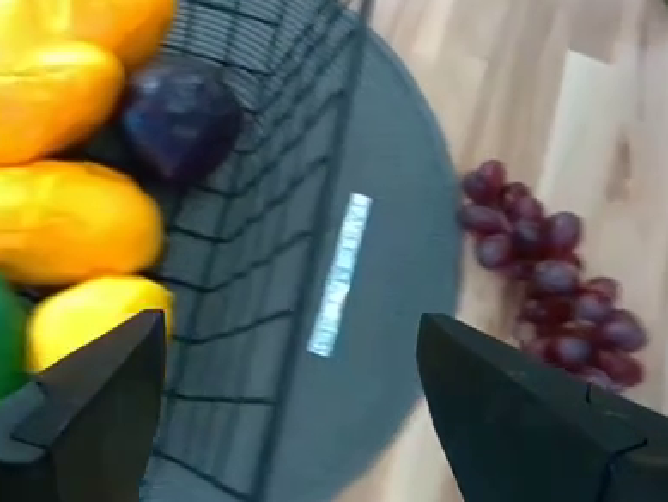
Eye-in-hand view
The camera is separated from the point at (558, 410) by 7.3 centimeters.
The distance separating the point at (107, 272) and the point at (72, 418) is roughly 20.5 centimeters.
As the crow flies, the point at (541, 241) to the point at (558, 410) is 25.6 centimeters.
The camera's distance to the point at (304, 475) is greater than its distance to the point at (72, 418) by 22.1 centimeters.
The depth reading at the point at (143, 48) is 28.3 centimeters.
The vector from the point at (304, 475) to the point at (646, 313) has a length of 22.9 centimeters.
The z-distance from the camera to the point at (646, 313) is 36.2 centimeters.
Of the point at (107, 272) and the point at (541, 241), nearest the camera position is the point at (107, 272).
